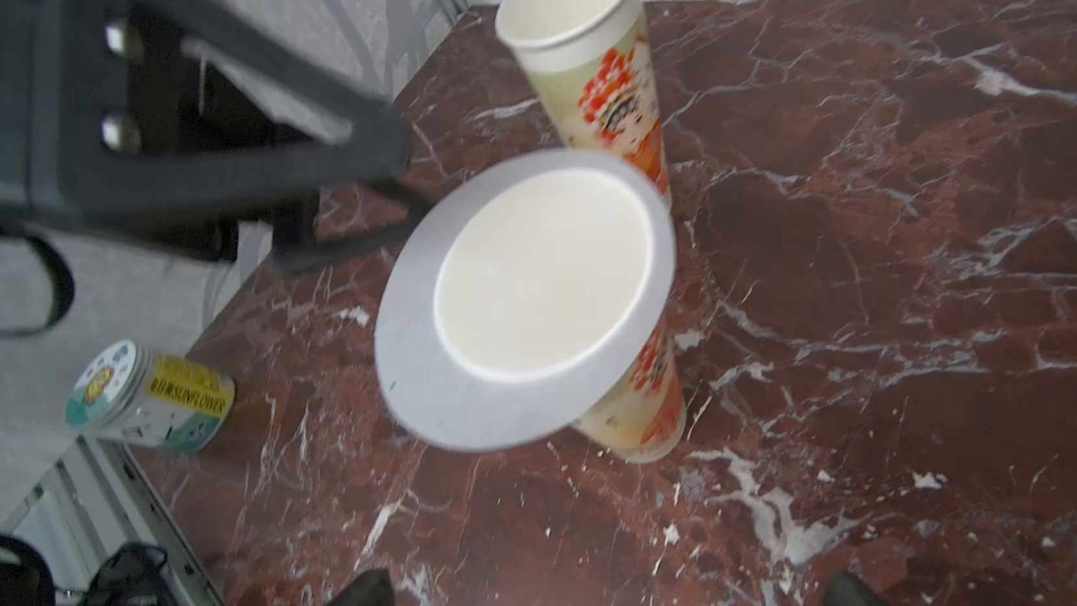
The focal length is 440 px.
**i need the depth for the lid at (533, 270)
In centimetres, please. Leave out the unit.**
16

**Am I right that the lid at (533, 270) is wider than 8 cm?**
Yes.

